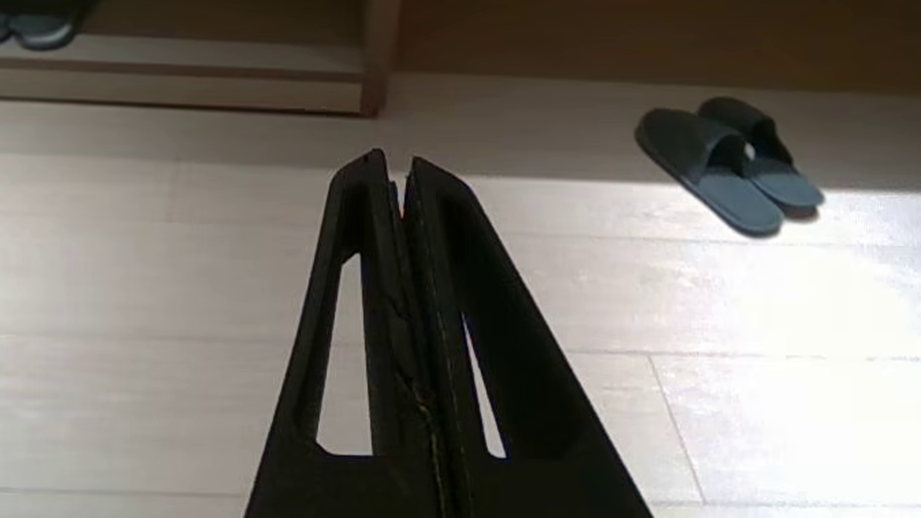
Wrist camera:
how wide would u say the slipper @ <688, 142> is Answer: About 0.4 feet
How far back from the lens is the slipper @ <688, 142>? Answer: About 4.2 feet
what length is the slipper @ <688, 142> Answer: About 0.8 feet
